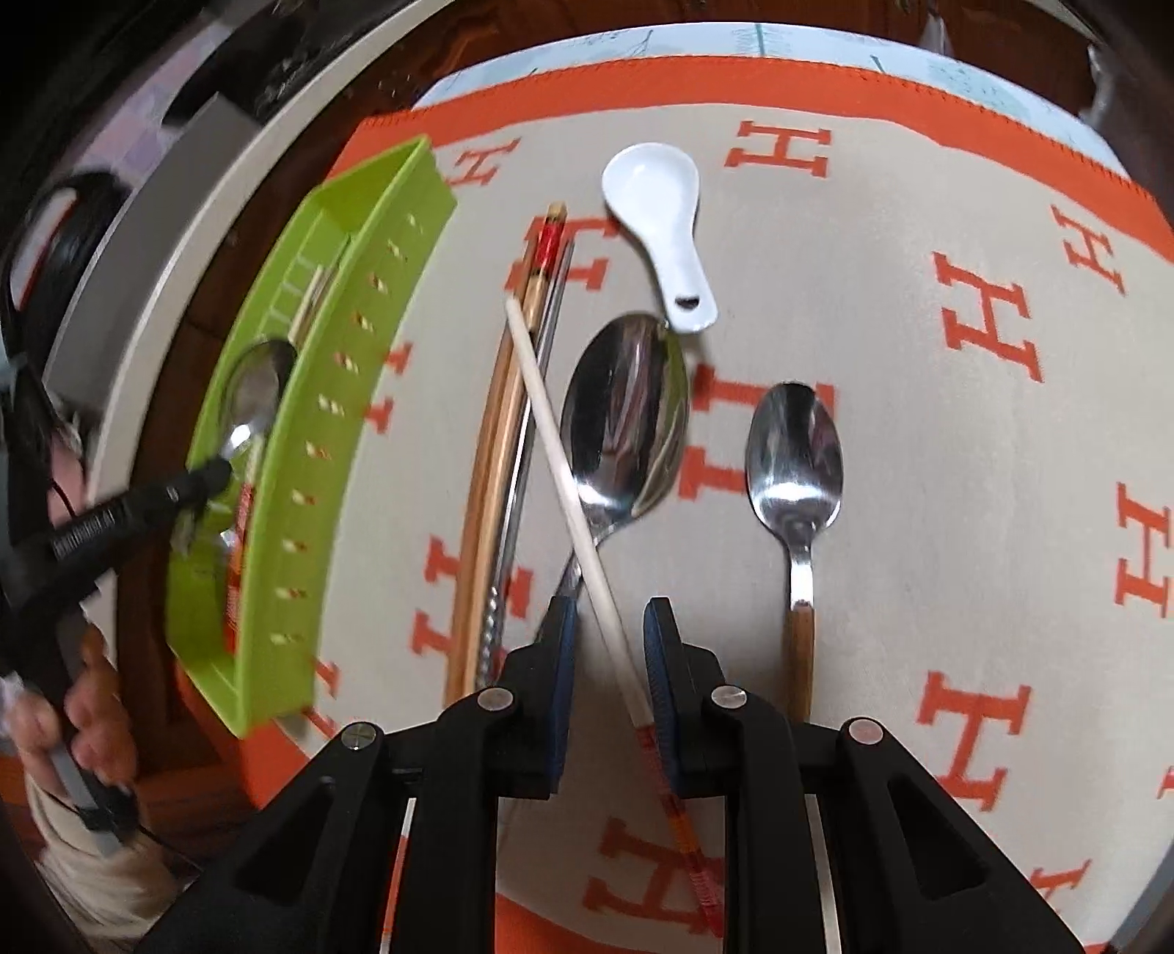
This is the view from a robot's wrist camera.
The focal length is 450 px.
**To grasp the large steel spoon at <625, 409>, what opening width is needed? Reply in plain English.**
Best guess: 4 centimetres.

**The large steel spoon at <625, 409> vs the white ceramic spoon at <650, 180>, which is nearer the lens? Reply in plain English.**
It's the large steel spoon.

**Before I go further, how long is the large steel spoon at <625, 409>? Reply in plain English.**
6 centimetres.

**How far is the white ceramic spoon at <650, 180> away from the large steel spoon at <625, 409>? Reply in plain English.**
About 11 centimetres apart.

